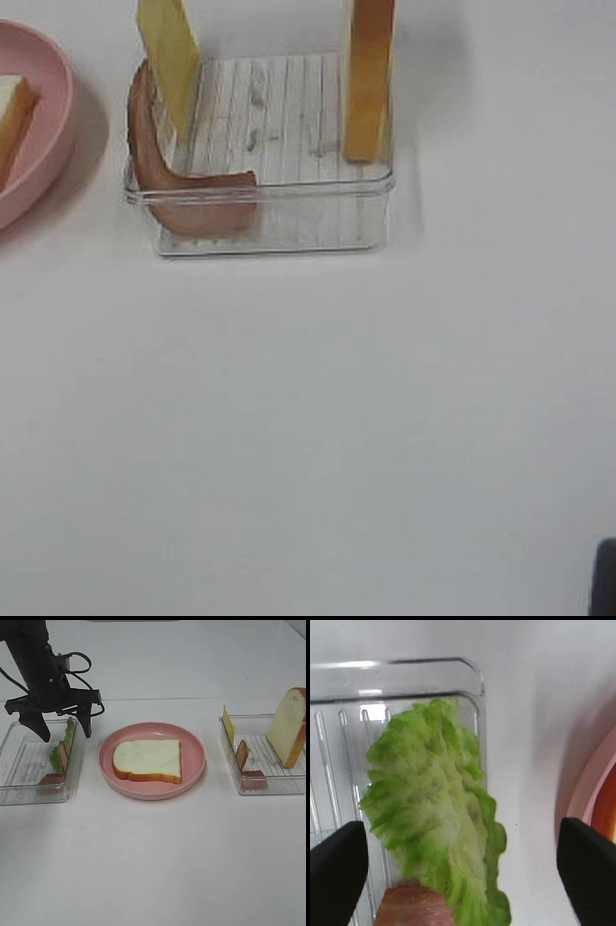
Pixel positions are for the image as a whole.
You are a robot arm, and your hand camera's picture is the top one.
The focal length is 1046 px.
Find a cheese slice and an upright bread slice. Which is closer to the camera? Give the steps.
Cheese slice: pixel (170, 52), depth ~ 54.2 cm
Upright bread slice: pixel (370, 70), depth ~ 46.9 cm
Comparison: 46.9 < 54.2
Answer: upright bread slice
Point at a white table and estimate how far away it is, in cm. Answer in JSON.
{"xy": [261, 437], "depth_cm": 42.9}
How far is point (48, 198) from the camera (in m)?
0.539
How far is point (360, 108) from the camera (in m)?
0.488
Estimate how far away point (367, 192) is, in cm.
45.2
